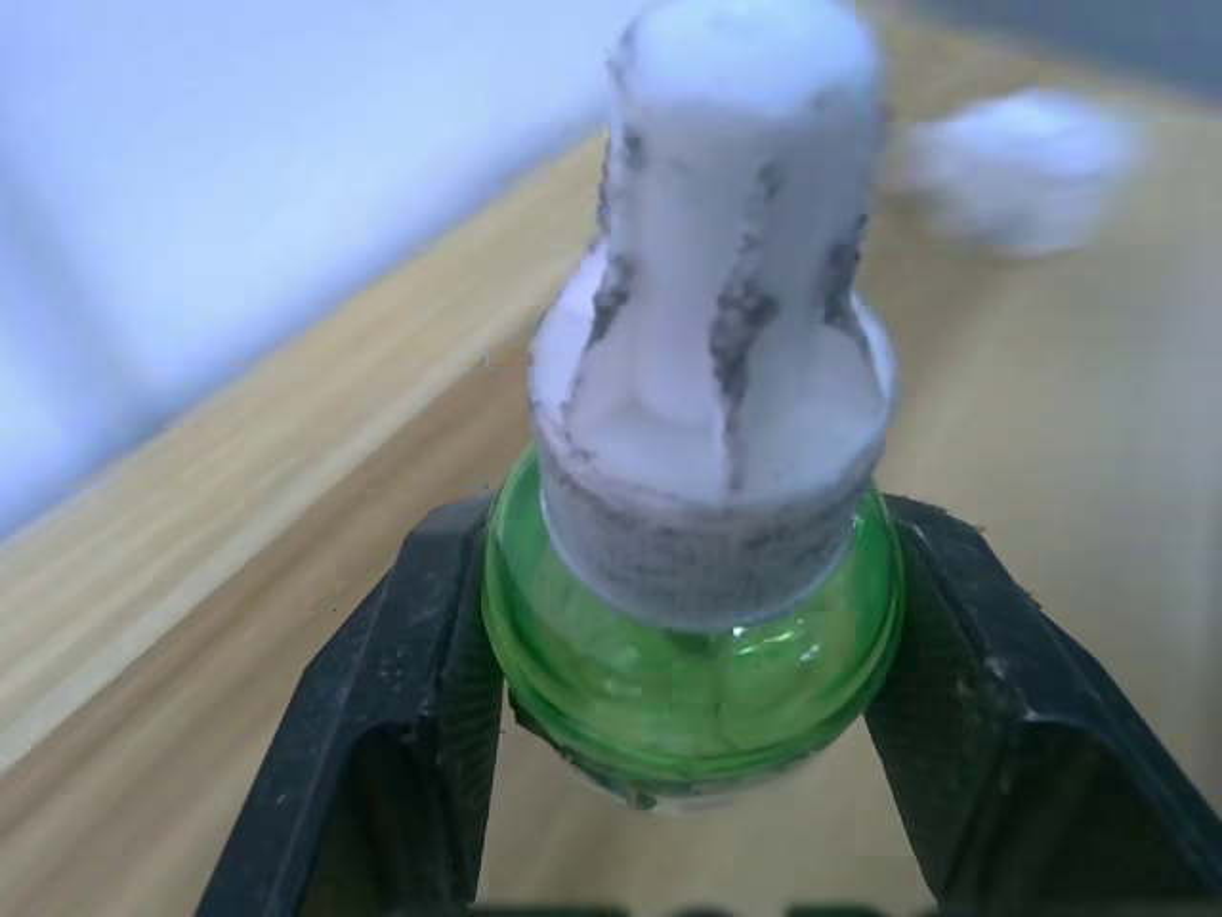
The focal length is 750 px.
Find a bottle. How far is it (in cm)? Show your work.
Pixel: (694, 577)
Opposite edges: (531, 405), (894, 405)
Size in pixels = 894 − 531 = 363 px
Physical size ≈ 2.8 cm
Depth = focal length × physical size / size in pixels = 750 × 2.8 / 363 = 5.8 cm
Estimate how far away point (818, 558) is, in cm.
6.0
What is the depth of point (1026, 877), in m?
0.063
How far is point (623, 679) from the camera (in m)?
0.063
